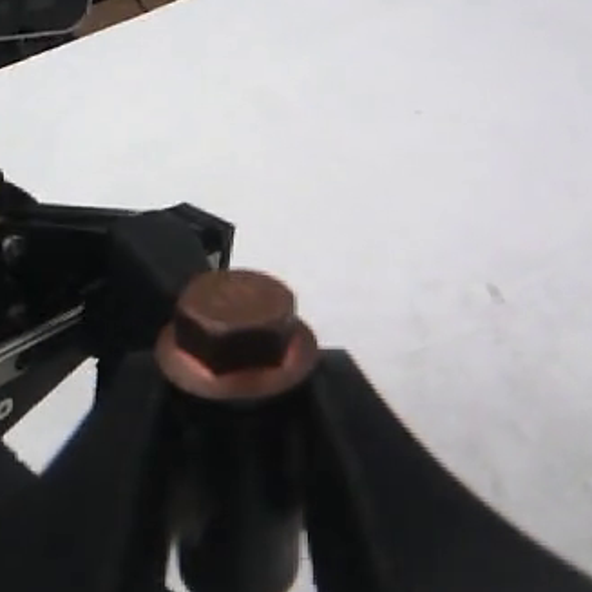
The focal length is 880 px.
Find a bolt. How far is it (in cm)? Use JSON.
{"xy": [236, 319], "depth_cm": 10.5}
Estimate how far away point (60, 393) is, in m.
0.445
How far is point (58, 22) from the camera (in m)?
0.203
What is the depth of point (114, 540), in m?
0.075
